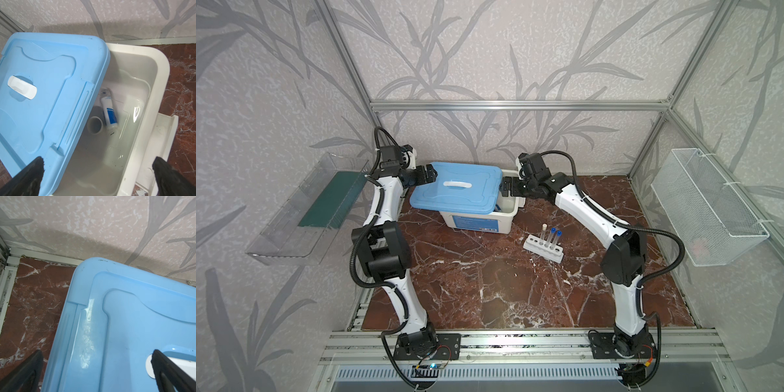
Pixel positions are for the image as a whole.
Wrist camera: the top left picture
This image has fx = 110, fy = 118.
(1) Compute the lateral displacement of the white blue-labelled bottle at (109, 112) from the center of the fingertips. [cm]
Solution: right: 3.7
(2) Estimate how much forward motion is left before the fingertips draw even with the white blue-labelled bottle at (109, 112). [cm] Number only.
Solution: 18.6
